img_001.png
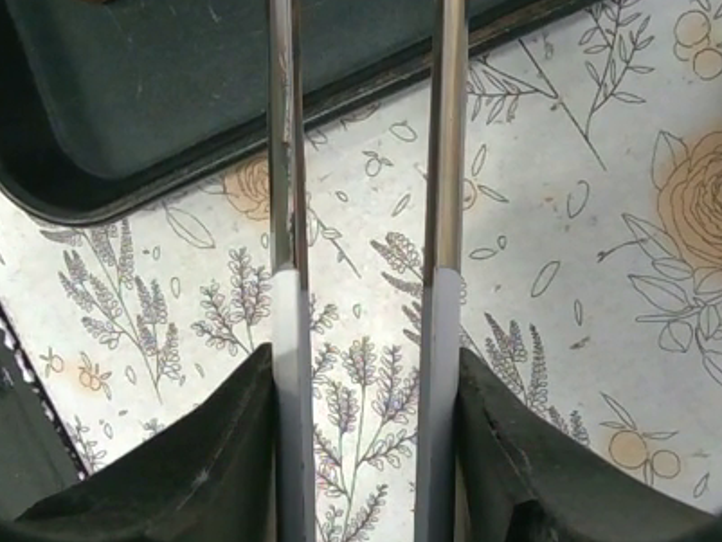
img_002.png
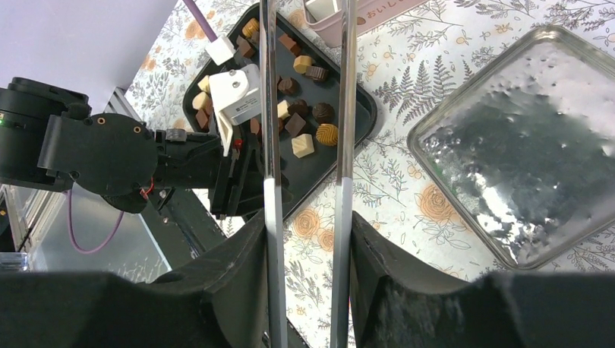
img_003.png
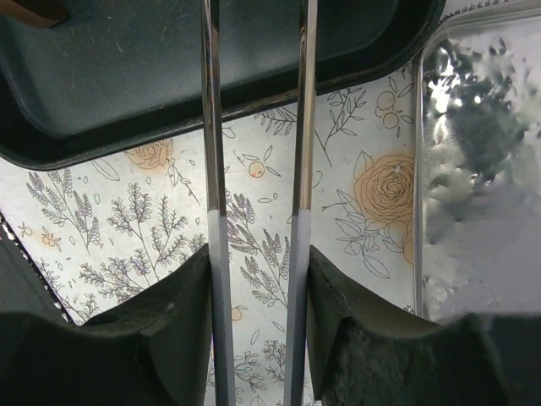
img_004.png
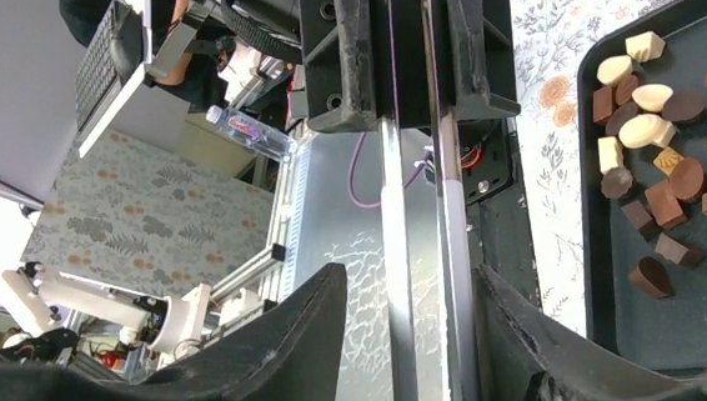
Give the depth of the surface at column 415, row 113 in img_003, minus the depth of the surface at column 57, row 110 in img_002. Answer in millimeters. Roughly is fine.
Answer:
-72
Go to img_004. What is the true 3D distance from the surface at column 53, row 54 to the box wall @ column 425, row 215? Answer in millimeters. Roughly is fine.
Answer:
2111
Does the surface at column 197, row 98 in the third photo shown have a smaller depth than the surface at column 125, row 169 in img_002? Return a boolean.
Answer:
True
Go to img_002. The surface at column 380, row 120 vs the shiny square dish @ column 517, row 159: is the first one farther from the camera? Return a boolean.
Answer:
True
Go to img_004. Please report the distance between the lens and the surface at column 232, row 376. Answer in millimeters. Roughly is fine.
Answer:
73
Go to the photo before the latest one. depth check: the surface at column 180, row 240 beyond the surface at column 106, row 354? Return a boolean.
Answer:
True
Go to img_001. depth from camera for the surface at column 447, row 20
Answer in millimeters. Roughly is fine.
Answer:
124
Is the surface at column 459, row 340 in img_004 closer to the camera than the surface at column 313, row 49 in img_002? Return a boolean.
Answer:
True
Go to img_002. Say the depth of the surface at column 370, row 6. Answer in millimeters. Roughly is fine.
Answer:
409
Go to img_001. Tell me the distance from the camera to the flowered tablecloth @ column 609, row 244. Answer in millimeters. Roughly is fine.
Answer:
222
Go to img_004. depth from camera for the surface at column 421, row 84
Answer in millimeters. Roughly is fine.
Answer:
137
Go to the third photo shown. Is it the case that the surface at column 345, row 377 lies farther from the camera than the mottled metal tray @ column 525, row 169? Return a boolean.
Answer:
False
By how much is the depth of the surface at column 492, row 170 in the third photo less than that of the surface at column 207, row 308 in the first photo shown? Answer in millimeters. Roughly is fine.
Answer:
67
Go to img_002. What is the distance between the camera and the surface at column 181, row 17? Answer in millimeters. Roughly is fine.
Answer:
728
